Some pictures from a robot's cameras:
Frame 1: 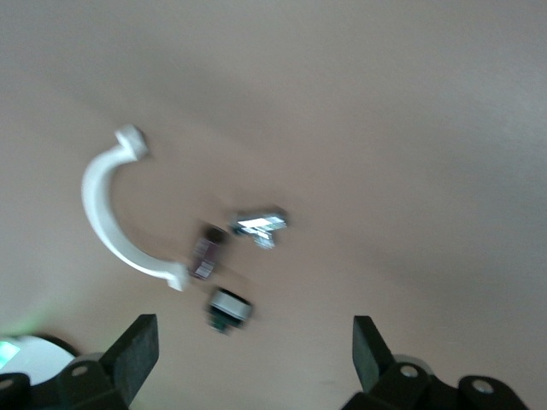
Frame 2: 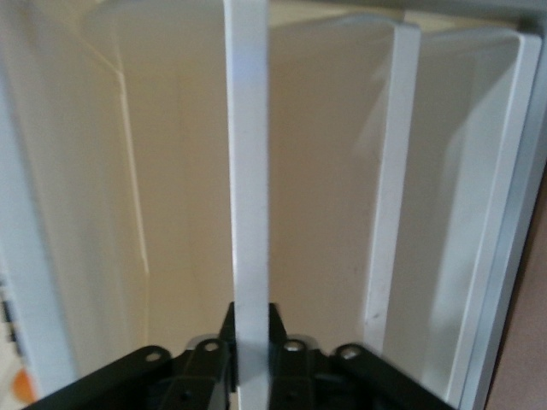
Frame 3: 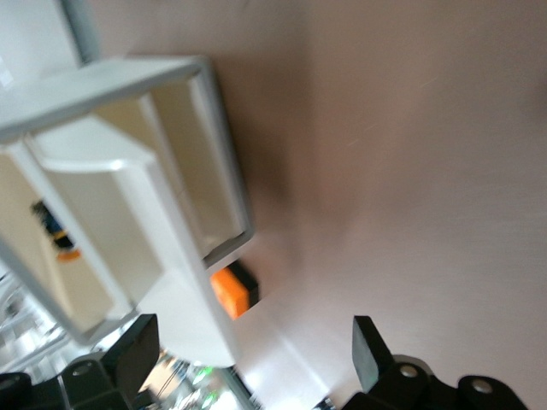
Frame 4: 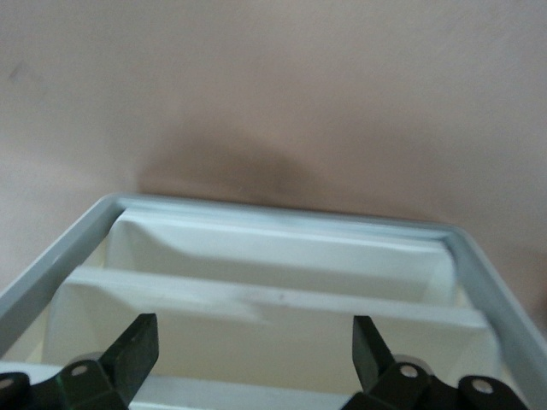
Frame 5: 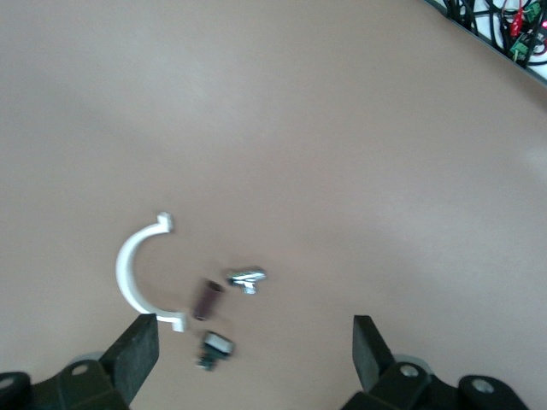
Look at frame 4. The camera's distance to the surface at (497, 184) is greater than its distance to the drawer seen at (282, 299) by 0.042 meters.
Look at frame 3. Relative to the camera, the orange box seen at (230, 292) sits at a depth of 0.625 meters.
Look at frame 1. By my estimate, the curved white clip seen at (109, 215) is 0.413 meters from the camera.
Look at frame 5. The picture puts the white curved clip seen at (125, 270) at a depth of 0.546 meters.
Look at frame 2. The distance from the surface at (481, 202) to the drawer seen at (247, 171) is 0.140 meters.
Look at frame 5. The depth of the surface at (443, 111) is 0.514 meters.
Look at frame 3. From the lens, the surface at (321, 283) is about 0.447 meters away.
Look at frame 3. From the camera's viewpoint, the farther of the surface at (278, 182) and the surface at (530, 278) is the surface at (278, 182).
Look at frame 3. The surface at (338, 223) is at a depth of 0.355 meters.
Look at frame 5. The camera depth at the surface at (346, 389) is 0.582 meters.
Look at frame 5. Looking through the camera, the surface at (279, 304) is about 0.563 meters away.
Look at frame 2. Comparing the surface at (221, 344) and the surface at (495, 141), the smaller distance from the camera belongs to the surface at (221, 344).
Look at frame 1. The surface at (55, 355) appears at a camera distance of 0.551 meters.
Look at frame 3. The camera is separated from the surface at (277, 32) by 0.294 meters.
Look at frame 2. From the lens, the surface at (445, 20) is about 0.146 meters away.
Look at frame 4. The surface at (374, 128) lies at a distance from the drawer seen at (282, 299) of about 0.128 meters.
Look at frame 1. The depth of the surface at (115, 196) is 0.400 meters.
